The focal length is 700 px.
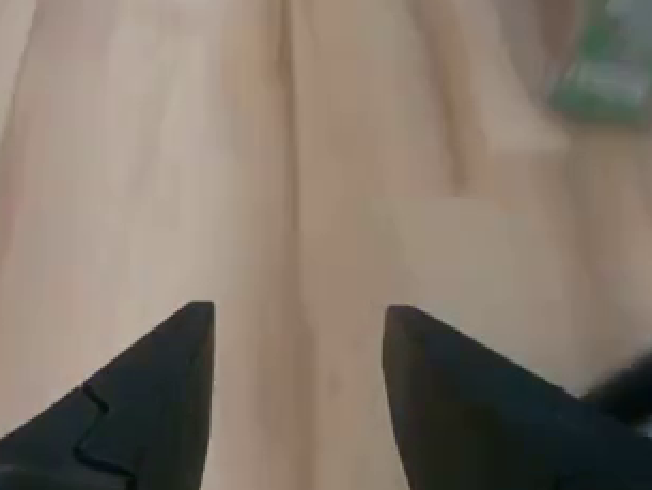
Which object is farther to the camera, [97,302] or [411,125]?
[411,125]

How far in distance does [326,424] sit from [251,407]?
29 millimetres

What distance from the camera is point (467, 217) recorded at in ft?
1.053

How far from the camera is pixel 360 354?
279 mm

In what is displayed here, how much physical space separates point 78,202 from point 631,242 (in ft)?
0.811

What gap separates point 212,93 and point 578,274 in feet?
0.616

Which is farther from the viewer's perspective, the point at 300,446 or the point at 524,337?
the point at 524,337

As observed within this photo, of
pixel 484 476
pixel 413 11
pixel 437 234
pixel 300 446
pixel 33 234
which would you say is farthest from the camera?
pixel 413 11

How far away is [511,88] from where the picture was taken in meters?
0.366

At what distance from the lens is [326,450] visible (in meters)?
0.258

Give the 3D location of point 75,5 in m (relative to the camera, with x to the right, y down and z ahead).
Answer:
(-0.135, -0.129, 0.356)

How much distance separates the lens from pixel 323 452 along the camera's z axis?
25.8cm

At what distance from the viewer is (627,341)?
30.0 cm

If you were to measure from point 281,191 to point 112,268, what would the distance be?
0.083 m

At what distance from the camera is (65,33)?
34.5 cm

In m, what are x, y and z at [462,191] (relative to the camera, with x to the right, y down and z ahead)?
(0.062, -0.025, 0.328)

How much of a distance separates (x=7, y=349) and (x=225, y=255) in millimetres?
94

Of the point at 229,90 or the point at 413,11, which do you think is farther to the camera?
the point at 413,11

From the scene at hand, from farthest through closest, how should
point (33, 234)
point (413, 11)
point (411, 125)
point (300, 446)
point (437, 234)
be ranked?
point (413, 11) → point (411, 125) → point (437, 234) → point (33, 234) → point (300, 446)

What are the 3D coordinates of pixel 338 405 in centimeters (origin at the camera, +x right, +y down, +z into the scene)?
(0.4, 6.0, 26.8)

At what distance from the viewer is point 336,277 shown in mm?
295

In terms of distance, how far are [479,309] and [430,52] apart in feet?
0.488

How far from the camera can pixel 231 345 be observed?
0.273 meters
